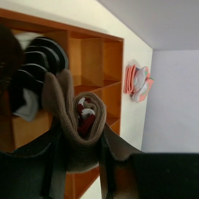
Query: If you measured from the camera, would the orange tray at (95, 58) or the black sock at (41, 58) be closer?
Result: It looks like the black sock is nearer.
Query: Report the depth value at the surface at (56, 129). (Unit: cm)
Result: Looks like 10.7 cm.
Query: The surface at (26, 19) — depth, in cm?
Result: 13.8 cm, roughly.
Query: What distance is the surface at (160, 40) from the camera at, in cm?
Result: The camera is 58.8 cm from the surface at (160, 40).
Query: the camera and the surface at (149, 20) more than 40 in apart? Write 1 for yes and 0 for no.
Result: 0
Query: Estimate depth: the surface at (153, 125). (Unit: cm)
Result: It's roughly 81.4 cm from the lens.
